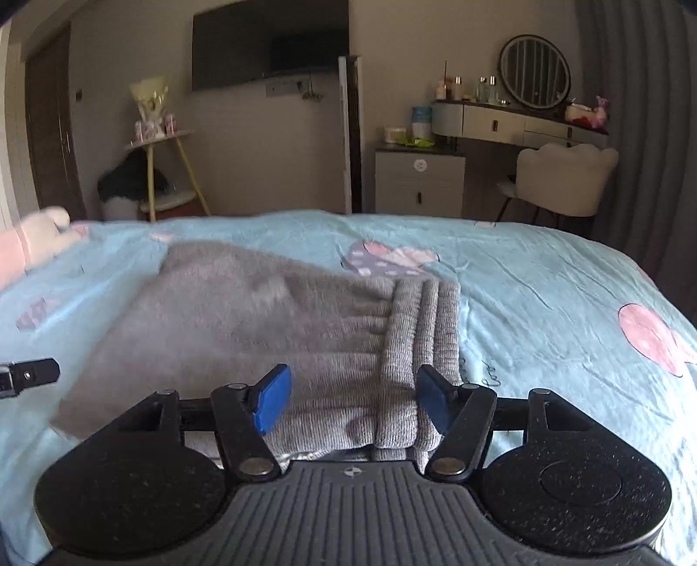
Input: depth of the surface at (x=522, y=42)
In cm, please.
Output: Maybe 113.0 cm.
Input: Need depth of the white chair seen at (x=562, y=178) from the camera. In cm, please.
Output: I'd say 99.8 cm.
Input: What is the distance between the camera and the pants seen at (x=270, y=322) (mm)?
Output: Approximately 252 mm.
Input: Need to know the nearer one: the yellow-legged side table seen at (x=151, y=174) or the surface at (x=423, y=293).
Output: The closer one is the surface at (x=423, y=293).
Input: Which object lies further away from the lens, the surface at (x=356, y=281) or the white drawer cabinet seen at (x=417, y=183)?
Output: The white drawer cabinet seen at (x=417, y=183) is the farther one.
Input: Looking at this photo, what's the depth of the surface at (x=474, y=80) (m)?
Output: 1.306 m, roughly.
